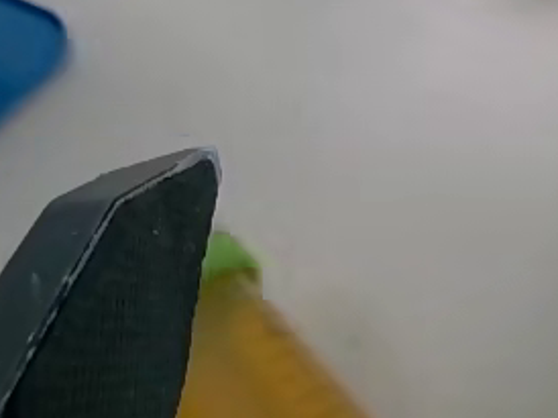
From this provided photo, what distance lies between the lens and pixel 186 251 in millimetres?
95

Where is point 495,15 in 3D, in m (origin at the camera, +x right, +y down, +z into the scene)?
(0.065, -0.058, 0.232)

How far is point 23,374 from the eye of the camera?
63mm

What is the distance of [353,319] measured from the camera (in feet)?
0.56

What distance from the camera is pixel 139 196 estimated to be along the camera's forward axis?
0.268 feet

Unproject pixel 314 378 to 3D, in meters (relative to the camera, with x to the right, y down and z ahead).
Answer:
(0.007, 0.028, 0.142)

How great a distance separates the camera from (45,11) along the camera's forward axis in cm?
22.3

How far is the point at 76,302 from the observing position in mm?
69

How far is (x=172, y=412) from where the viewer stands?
9.0cm

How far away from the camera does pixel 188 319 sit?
0.10 m

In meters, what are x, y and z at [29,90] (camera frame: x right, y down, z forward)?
(-0.061, -0.030, 0.212)

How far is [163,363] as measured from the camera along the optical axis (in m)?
0.09
